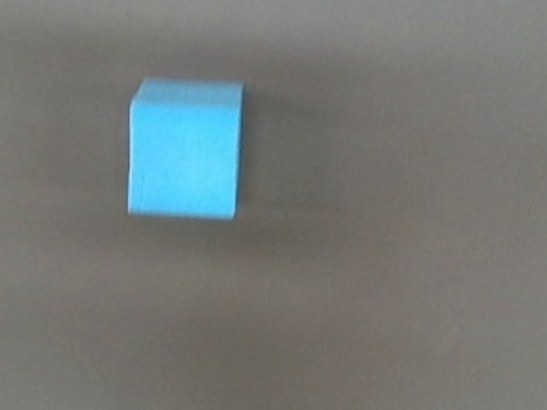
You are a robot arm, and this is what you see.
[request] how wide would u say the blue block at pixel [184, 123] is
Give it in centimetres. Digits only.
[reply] 5.7
